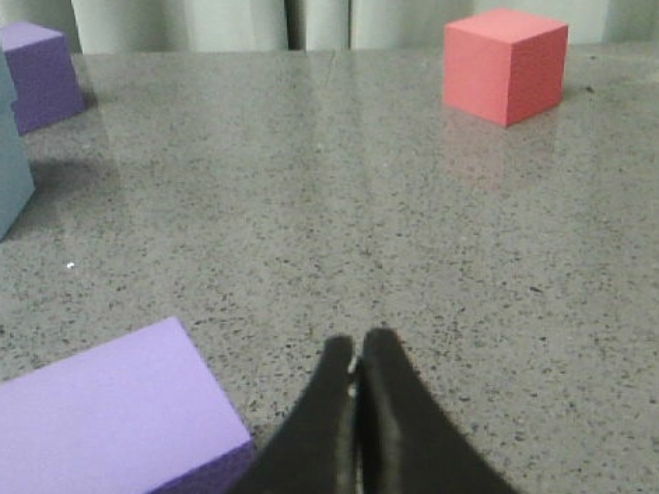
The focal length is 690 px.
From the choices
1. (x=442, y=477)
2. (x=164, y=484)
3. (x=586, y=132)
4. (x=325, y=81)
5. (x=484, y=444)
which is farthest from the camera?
(x=325, y=81)

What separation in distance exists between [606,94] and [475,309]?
0.920 feet

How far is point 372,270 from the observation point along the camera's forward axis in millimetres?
340

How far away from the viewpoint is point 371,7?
0.606m

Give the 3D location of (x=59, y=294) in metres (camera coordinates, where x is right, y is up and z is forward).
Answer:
(-0.129, -0.022, 0.342)

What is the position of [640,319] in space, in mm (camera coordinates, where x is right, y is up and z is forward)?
(135, -32, 299)

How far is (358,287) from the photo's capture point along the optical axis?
329mm

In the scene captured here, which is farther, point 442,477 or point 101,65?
point 101,65

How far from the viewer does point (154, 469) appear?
0.178m

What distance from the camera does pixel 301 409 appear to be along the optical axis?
0.297ft

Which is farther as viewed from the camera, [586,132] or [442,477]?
[586,132]

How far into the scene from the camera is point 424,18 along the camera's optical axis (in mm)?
622

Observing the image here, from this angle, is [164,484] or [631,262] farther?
[631,262]

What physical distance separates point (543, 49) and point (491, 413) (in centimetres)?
28.9

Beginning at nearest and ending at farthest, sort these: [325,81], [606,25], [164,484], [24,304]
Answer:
[164,484] < [24,304] < [325,81] < [606,25]

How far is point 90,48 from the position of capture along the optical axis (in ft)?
2.153

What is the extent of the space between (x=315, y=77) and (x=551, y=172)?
236 mm

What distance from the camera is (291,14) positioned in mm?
637

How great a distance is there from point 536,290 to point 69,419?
0.210 metres

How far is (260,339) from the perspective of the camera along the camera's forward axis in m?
0.304

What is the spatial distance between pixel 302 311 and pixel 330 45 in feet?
1.247

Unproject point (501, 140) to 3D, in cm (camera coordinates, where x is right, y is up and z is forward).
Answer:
(11.4, 7.1, 45.0)

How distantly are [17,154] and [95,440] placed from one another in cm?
27.1
